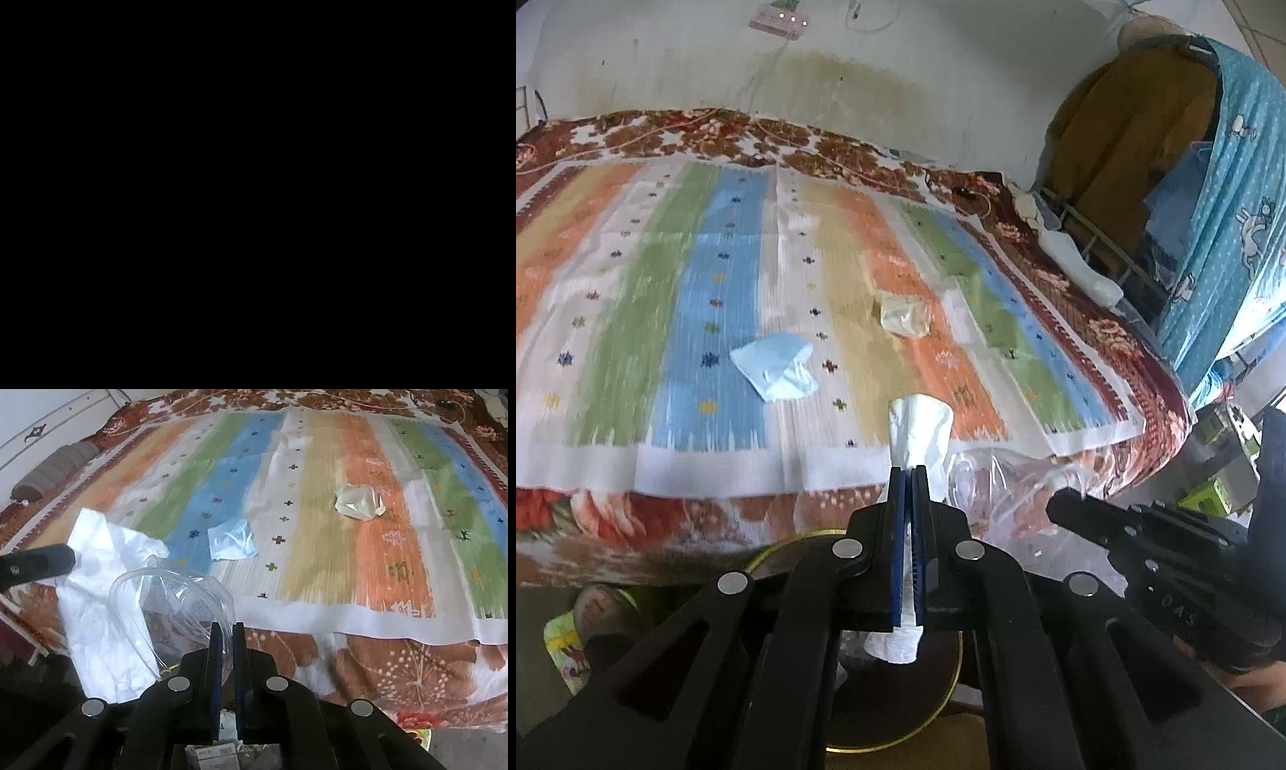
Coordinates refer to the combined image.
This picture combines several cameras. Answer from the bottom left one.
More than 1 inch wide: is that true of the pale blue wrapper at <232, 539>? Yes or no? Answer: Yes
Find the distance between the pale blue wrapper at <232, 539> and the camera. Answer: Close to 40.0 centimetres.
